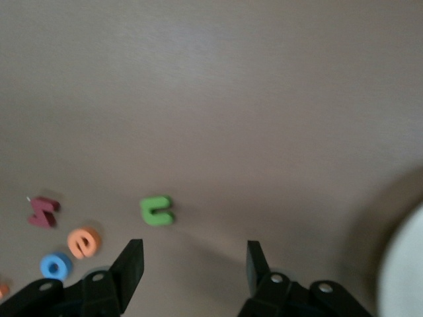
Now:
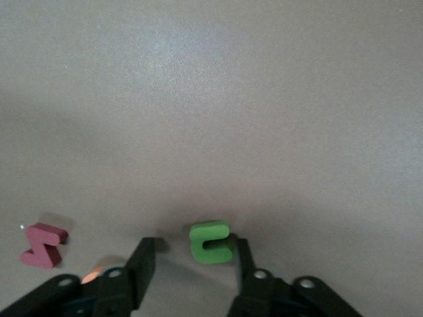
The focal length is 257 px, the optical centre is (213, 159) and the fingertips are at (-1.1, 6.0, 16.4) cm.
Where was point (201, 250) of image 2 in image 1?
[150, 215]
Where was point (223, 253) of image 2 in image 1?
[165, 218]
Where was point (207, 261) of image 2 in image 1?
[155, 223]
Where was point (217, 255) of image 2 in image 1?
[160, 219]
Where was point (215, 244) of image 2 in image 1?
[159, 212]
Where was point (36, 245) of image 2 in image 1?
[37, 211]
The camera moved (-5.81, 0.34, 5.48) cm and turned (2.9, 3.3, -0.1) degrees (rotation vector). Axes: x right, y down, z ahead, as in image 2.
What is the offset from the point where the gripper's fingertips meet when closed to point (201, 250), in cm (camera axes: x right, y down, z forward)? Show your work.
Same point in image 1: (150, 215)
Lens distortion: small
Corrected for the turn = (150, 215) rotated by (-2.9, -3.3, 0.1) degrees = (133, 230)
Shift in x = 133 - 201 = -68 px
Pixels from centre = 133 - 213 = -80 px
Depth = (focal length * move right - pixels from centre * move ahead) / shift = (257 * (-5.81) - (-80) * 5.48) / (-68) = (-1493.17 - (-438.4)) / (-68) = -1054.77 / (-68) = 15.5 cm
Right of the camera = (x - centre x) * depth / focal length = (201 - 213) * 15.5 / 257 = -0.7 cm
Down from the camera = (y - centre y) * depth / focal length = (250 - 159) * 15.5 / 257 = 5.5 cm
From the fingertips = (right, down, depth) - fingertips = (-0.7, 5.5, 15.5) - (-1.1, 6.0, 16.4) = (0.4, -0.5, -0.9) cm
Between the fingers? yes
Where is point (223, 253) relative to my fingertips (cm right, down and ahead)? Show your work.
Same point in image 1: (165, 218)
Lens distortion: small
Corrected for the turn = (165, 218) rotated by (-2.9, -3.3, 0.1) degrees = (149, 233)
Shift in x = 149 - 223 = -74 px
Pixels from centre = 149 - 213 = -64 px
Depth = (focal length * move right - pixels from centre * move ahead) / shift = (257 * (-5.81) - (-64) * 5.48) / (-74) = (-1493.17 - (-350.72)) / (-74) = -1142.45 / (-74) = 15.4 cm
Right of the camera = (x - centre x) * depth / focal length = (223 - 213) * 15.4 / 257 = 0.6 cm
Down from the camera = (y - centre y) * depth / focal length = (253 - 159) * 15.4 / 257 = 5.6 cm
From the fingertips = (right, down, depth) - fingertips = (0.6, 5.6, 15.4) - (-1.1, 6.0, 16.4) = (1.7, -0.4, -1.0) cm
Between the fingers? yes
